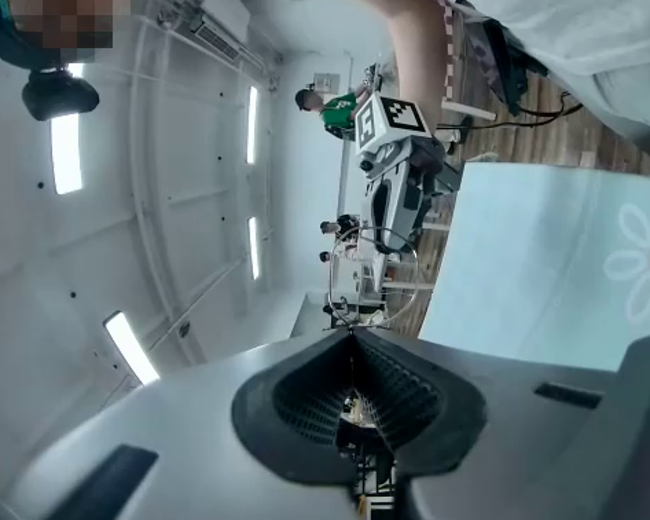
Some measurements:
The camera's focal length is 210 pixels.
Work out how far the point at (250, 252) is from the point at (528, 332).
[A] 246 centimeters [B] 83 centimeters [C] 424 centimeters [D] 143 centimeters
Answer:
[C]
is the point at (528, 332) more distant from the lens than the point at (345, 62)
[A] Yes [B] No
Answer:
[B]
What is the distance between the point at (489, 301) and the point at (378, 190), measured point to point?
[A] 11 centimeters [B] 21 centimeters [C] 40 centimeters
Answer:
[C]
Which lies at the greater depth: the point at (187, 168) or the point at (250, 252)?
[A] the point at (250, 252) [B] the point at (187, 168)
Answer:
[A]
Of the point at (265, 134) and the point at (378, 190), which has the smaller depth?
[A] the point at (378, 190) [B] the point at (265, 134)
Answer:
[A]
